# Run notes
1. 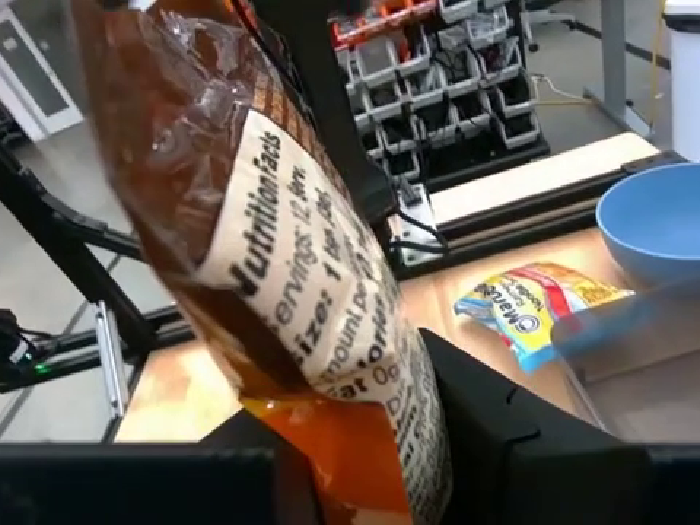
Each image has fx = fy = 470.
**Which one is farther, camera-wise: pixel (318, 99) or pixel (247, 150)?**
pixel (318, 99)

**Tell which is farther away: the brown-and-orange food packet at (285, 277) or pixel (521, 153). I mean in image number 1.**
pixel (521, 153)

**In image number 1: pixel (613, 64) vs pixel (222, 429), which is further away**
pixel (613, 64)

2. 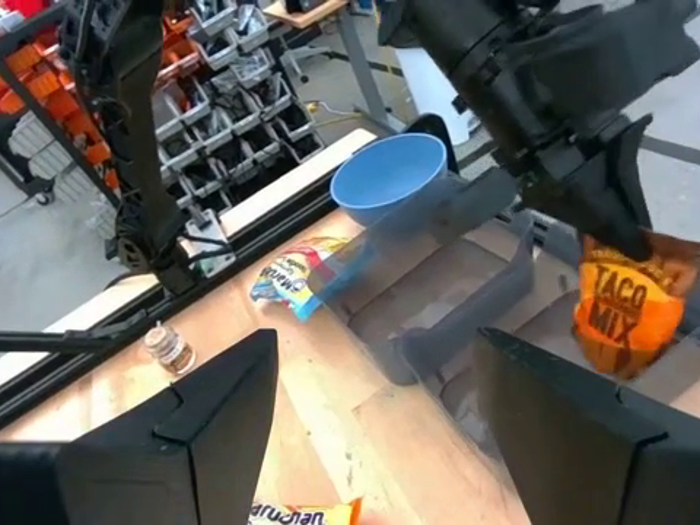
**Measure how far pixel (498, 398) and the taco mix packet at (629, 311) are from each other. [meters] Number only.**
0.26

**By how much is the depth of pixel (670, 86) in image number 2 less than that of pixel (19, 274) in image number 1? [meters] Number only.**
0.94

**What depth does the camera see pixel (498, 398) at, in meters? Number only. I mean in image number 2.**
0.09

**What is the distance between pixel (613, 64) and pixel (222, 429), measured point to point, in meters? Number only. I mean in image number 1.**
2.70

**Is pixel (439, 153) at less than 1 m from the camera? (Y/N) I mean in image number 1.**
N

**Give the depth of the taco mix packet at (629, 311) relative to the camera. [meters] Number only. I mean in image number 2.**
0.31

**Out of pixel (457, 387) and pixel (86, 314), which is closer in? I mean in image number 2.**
pixel (457, 387)

